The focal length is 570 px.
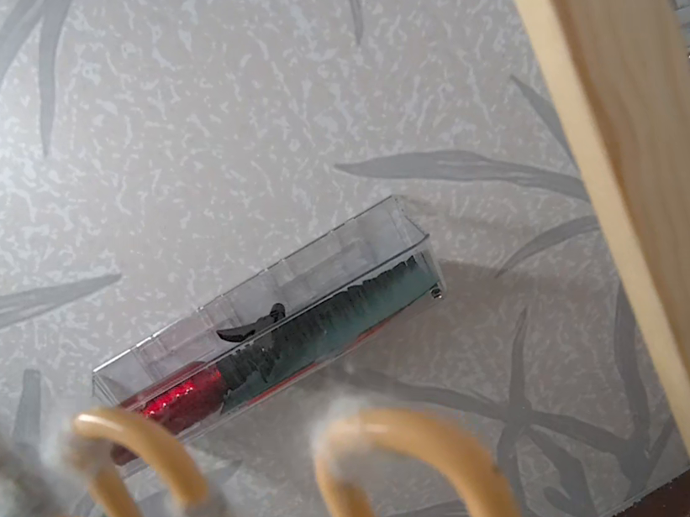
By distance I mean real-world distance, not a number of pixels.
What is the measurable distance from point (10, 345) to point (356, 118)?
402 millimetres

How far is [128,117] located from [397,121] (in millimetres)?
251

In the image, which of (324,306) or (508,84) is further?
(508,84)

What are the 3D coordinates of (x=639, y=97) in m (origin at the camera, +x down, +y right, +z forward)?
(-0.029, 0.058, 0.114)

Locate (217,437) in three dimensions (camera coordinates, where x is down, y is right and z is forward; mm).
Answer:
(184, -138, 604)

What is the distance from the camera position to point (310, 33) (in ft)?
1.800

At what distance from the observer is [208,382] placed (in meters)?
0.487

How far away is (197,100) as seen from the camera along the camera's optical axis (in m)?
0.551

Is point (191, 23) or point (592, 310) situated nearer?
point (191, 23)

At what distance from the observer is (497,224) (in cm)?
58.9

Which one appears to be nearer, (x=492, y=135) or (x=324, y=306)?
(x=324, y=306)

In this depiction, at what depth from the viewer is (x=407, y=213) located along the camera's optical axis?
582 mm

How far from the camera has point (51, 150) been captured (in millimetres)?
549

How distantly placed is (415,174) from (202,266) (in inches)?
9.00

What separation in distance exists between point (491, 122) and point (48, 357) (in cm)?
49.5

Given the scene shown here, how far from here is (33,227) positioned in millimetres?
558

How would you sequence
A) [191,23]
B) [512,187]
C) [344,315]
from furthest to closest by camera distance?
[512,187] → [191,23] → [344,315]

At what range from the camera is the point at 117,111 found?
54.7 centimetres

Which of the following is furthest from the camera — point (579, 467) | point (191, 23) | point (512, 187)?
point (579, 467)

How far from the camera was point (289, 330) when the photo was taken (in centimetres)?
50.4

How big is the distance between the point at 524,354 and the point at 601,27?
1.775 ft

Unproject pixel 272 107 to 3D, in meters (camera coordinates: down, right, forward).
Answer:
(-0.128, -0.067, 0.556)
